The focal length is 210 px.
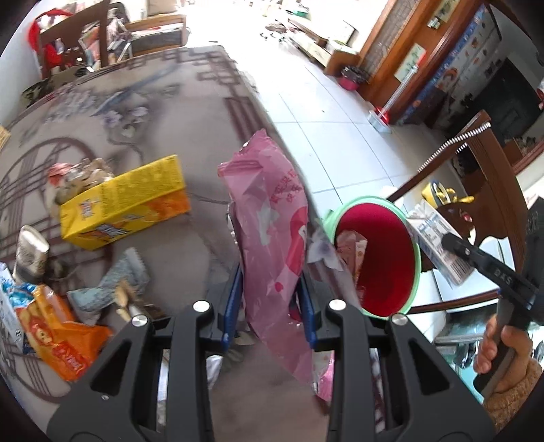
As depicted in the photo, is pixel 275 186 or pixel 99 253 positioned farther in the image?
pixel 99 253

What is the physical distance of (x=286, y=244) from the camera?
0.312 feet

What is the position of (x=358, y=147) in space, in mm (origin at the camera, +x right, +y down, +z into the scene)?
(710, -535, 1526)

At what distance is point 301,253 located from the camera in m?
0.10

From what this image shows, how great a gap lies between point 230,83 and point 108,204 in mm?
307

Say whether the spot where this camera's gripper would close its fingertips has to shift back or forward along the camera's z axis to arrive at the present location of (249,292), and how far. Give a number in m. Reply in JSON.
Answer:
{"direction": "back", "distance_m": 0.030}

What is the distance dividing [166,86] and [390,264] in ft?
1.98

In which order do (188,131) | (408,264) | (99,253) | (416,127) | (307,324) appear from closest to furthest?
(307,324), (99,253), (188,131), (408,264), (416,127)

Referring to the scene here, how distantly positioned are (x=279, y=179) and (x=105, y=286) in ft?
0.60

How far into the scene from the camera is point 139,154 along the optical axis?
229 millimetres

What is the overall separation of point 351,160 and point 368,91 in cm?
119.7

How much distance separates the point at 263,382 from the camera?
15.7 cm

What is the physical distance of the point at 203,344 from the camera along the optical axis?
0.07 m

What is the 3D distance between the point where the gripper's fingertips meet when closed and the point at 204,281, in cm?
9.3

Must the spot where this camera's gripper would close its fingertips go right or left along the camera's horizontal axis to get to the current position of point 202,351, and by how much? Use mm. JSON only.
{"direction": "left", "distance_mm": 24}

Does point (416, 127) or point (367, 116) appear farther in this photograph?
point (416, 127)

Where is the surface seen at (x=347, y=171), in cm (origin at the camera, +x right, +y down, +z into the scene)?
(53.9, -28.9, 136.9)

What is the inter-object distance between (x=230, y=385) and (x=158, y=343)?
0.472 feet

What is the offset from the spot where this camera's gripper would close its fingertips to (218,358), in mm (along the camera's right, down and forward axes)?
(-48, 99, 24)

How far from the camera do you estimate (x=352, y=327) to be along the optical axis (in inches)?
2.50

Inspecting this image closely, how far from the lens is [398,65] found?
1426 millimetres

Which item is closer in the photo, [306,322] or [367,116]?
[306,322]

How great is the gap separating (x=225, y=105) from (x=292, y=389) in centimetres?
39.1

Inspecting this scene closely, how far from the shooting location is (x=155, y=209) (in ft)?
0.56

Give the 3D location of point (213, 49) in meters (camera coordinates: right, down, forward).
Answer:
(-0.142, -0.405, 0.385)

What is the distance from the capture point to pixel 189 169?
0.24 m

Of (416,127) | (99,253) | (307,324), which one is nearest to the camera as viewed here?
(307,324)
